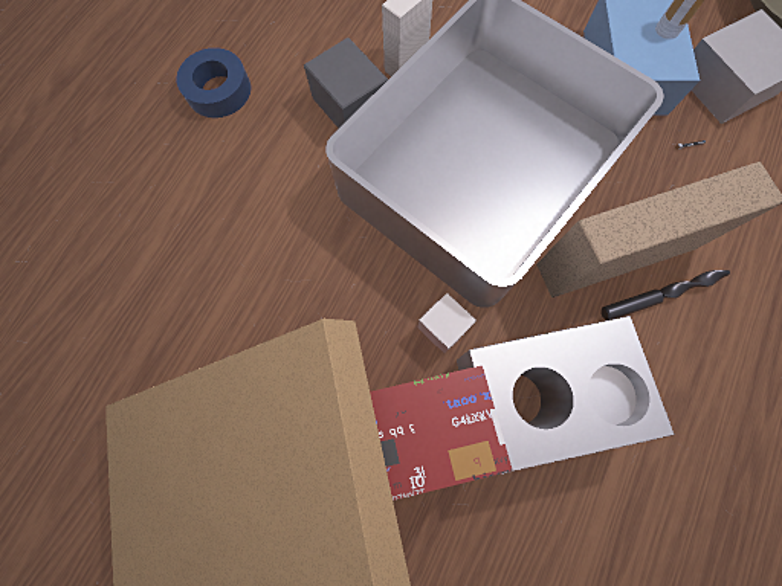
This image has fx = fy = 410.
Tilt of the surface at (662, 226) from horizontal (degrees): 0
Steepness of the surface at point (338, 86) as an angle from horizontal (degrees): 1
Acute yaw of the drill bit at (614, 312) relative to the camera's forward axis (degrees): 75
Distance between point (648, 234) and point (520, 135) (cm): 16
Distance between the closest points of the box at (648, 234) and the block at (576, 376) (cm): 3
